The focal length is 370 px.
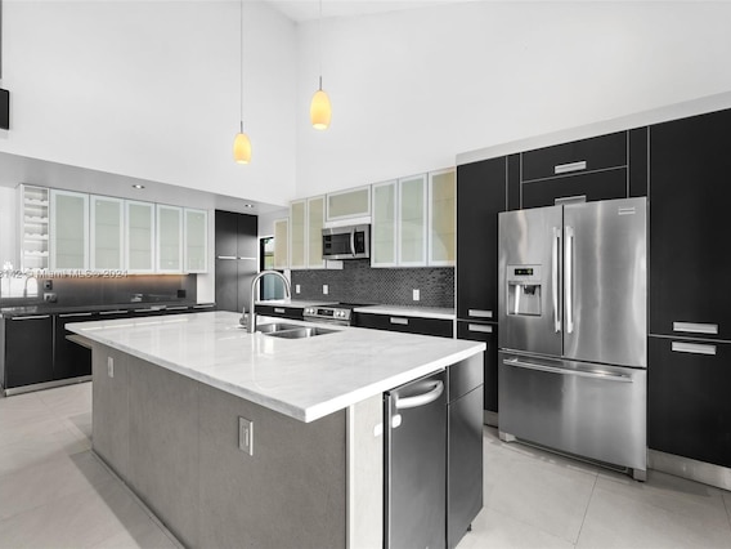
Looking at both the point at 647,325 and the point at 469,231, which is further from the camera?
the point at 469,231

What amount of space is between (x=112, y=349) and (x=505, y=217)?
9.44 feet

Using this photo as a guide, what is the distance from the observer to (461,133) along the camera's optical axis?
3.97m

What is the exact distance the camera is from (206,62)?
15.6ft

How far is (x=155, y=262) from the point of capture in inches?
216

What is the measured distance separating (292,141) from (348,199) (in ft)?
5.69

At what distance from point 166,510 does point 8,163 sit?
3.68 m

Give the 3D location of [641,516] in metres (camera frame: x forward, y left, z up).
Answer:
(1.95, -1.46, -1.28)

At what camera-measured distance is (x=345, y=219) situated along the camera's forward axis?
15.8ft

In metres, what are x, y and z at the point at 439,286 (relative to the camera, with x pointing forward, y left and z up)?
(4.22, -0.85, -0.14)

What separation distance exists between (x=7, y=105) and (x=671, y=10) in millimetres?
5451

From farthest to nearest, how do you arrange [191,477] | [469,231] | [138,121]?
[138,121] → [469,231] → [191,477]

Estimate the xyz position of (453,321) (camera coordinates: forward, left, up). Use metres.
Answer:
(3.38, -0.81, -0.43)

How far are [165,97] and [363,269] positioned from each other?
3097 millimetres

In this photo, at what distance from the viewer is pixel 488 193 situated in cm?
312

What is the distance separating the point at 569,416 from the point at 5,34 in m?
5.55

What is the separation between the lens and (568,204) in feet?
8.58

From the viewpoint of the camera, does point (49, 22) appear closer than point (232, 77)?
Yes

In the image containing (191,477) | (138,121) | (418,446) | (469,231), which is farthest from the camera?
(138,121)

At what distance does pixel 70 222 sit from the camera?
4.66 m

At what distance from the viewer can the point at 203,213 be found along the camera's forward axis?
19.7 feet

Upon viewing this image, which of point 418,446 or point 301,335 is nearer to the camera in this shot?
point 418,446

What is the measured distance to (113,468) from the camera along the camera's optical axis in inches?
96.7
